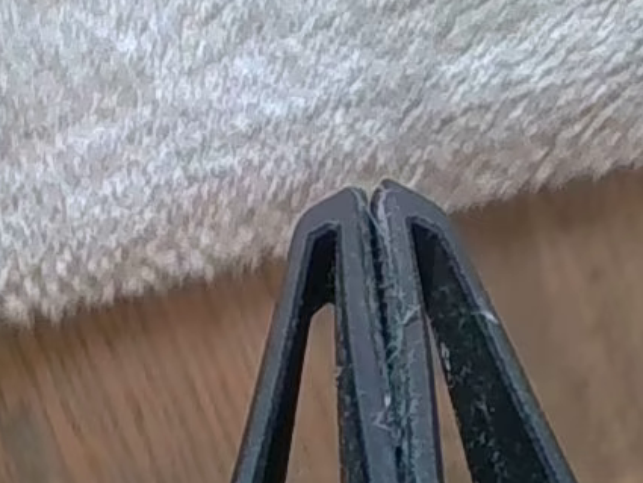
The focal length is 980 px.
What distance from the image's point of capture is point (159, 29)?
0.972ft

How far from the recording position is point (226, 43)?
0.295 metres

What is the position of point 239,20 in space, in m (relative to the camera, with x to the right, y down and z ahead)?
(-0.025, -0.066, 0.293)

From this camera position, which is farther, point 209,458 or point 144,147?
point 209,458

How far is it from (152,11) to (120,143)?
0.138ft

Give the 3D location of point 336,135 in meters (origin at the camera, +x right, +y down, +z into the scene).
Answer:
(0.004, -0.032, 0.298)

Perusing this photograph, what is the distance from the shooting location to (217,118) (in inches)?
11.86

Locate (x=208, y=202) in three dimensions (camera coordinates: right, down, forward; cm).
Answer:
(-3.6, -1.2, 30.8)

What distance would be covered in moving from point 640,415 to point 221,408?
0.454 ft

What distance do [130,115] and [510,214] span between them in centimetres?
12.2

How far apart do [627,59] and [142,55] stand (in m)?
0.144

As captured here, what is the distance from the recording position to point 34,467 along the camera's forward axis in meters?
0.348

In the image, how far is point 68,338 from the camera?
33.3 centimetres

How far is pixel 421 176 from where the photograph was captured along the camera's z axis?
298 mm

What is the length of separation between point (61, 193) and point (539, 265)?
0.506 ft

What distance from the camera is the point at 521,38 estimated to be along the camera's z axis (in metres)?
0.285

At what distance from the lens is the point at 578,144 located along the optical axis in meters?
0.291

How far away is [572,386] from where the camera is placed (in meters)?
0.316

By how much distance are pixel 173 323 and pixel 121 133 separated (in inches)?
2.61
